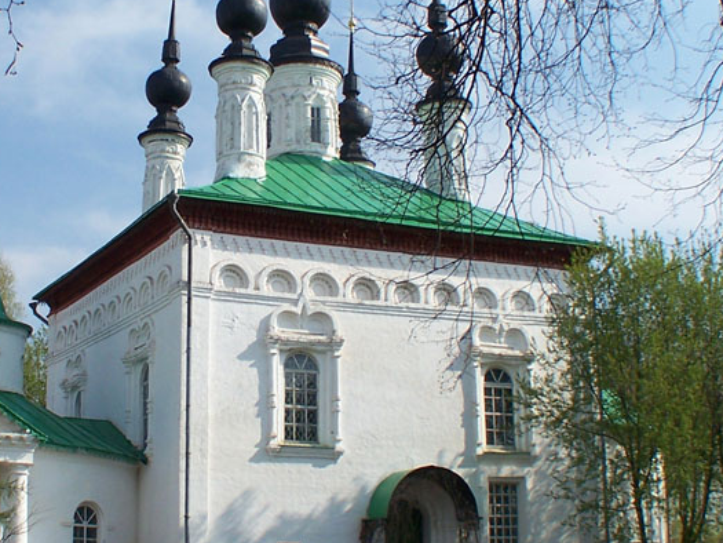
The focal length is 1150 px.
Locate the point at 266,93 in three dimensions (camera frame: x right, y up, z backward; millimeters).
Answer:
(-1942, 3639, -23350)

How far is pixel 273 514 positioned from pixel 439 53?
43.2 ft

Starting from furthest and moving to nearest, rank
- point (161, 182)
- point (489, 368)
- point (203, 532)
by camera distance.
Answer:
1. point (161, 182)
2. point (489, 368)
3. point (203, 532)

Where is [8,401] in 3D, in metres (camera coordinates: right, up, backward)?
(-6.06, -2.24, -19.42)

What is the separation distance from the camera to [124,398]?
67.0 feet

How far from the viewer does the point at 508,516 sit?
20.1 meters

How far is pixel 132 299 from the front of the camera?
67.0ft

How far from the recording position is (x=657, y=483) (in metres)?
19.2

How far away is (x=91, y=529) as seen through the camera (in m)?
18.5

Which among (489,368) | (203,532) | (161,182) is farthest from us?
(161,182)

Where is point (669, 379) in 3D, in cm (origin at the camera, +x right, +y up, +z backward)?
(469, -165, -1807)

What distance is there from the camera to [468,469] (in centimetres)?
1984

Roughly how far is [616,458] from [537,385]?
1.88 metres

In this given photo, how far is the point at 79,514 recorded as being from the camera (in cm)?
1834

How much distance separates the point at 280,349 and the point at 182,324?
5.65ft

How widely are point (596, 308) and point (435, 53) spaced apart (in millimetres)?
13760

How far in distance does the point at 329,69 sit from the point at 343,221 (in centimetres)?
508

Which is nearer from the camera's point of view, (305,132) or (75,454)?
(75,454)

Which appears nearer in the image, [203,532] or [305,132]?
[203,532]

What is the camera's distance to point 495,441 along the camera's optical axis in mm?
20439

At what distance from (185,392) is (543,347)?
6706 mm

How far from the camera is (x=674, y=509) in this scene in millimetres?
19315
